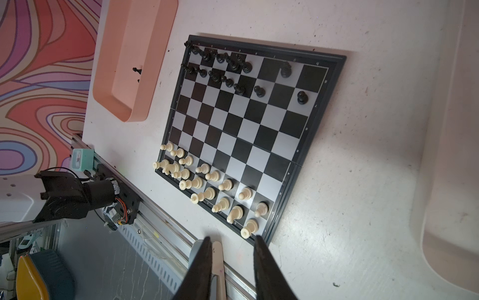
[request] Do you need to move left to be aligned with the board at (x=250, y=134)? Return a boolean.
[reply] false
[request] Range to the board? No need to be exact. Don't use digits.
[reply] twenty-four centimetres
[request] How far is the black pawn at (x=301, y=95) from the fingertips, broken down into sideways, up-down and forward-back? No need to be exact. Don't use digits.
[reply] right: nine centimetres / up: five centimetres / forward: fifteen centimetres
[request] In gripper-forward terms, how far away is the black chessman at (x=228, y=81) from the tips? No need to be exact. Don't use digits.
[reply] twenty centimetres
[request] how much do we translate the arm in the plane perpendicular to the gripper's axis to target the black chessman at (x=228, y=81)
No need to be exact. Don't use digits.
[reply] left: zero centimetres / up: six centimetres
